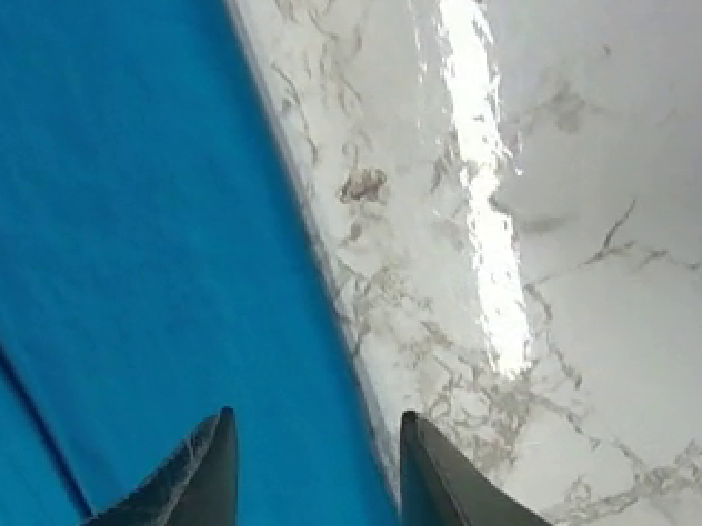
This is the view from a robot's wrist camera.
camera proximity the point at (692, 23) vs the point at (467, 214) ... the point at (692, 23)
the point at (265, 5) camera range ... 197 millimeters
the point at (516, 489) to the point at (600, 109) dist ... 95 millimeters
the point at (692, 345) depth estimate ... 178 millimeters
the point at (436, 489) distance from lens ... 109 millimeters
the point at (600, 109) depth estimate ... 171 millimeters
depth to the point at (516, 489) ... 212 millimeters
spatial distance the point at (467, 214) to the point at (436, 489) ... 92 millimeters
